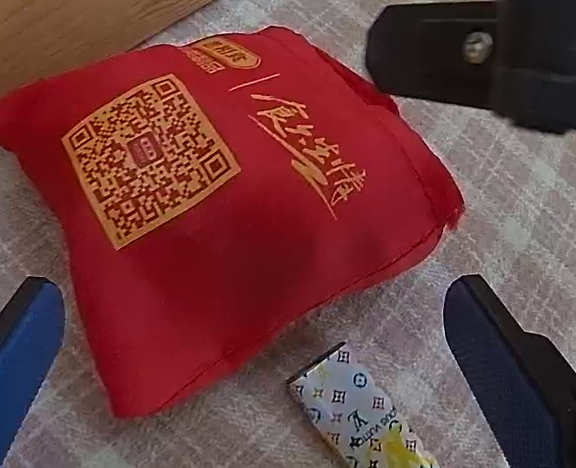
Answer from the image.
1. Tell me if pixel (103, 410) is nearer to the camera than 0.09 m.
No.
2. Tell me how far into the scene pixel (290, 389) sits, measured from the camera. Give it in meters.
Approx. 0.135 m.
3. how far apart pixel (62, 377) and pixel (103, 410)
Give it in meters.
Approx. 0.013 m.
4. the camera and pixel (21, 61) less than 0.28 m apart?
Yes.
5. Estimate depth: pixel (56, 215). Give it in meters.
Approx. 0.122 m.
